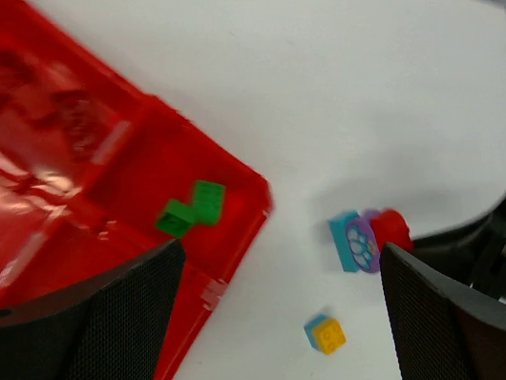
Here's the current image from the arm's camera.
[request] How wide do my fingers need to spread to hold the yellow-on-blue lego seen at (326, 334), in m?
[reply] ~0.047 metres
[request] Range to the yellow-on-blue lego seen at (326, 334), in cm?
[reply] ~45.5 centimetres
